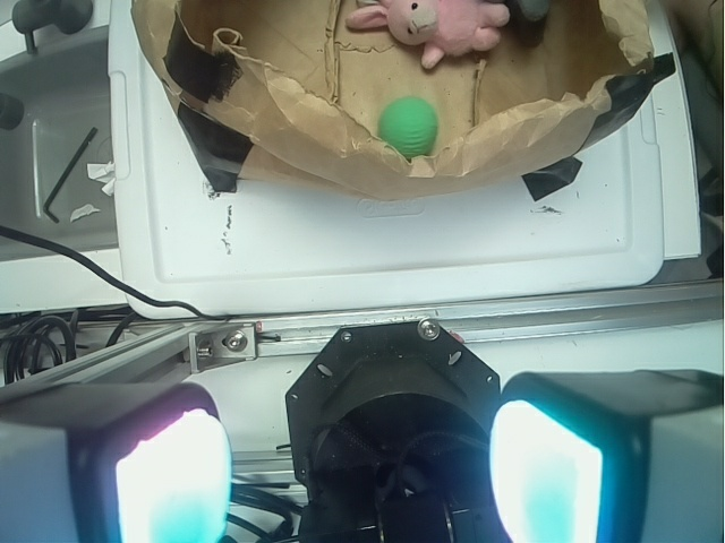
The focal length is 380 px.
Calculate the distance from pixel (660, 360) to the ball at pixel (408, 125). Answer in a sentence.
The ball at pixel (408, 125) lies at a distance from pixel (660, 360) of about 29.0 cm.
Need to know the nearer one: pixel (497, 71) or pixel (261, 80). Answer in a sentence.
Between pixel (497, 71) and pixel (261, 80), the lens is nearest to pixel (261, 80).
Work out which of pixel (104, 330) and the ball at pixel (408, 125) is closer to the camera. Answer in a sentence.
Checking pixel (104, 330) against the ball at pixel (408, 125), the one with less depth is the ball at pixel (408, 125).
Find the depth of pixel (660, 360). Answer in a sentence.
Along the camera's viewing axis, pixel (660, 360) is 29.7 cm out.
